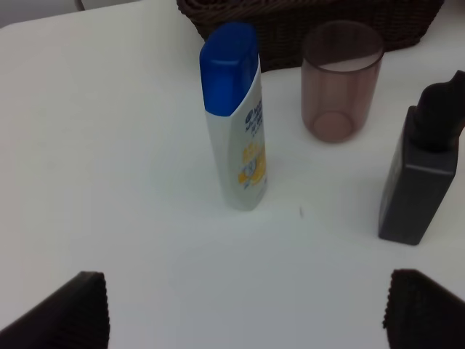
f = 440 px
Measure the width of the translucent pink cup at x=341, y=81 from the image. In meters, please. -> 0.067
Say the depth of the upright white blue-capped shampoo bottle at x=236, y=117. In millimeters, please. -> 320
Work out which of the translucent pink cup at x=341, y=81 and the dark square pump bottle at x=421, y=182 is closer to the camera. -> dark square pump bottle
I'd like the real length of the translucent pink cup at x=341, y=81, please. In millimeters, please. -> 116
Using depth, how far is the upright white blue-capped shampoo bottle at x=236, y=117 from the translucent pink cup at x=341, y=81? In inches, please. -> 4.4
